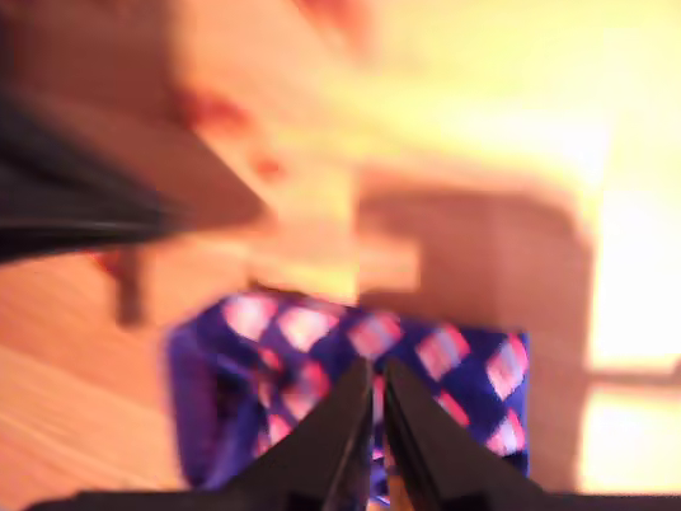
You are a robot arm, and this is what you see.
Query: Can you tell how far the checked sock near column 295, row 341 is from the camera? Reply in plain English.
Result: It's about 23.3 cm away.
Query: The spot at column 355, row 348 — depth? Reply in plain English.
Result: The depth is 22.8 cm.
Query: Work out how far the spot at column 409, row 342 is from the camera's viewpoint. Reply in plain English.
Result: Looks like 22.7 cm.
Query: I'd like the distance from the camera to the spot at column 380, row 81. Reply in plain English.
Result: It's 26.1 cm away.
